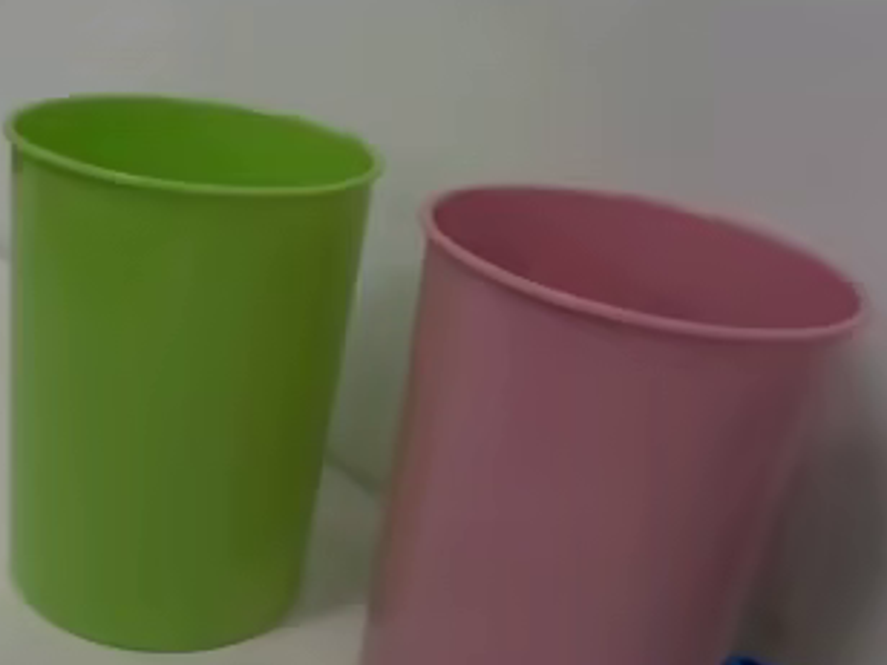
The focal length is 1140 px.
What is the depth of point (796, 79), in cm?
45.5
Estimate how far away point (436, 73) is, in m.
0.579
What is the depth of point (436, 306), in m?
0.408
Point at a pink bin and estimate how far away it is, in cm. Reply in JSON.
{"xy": [603, 519], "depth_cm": 38.6}
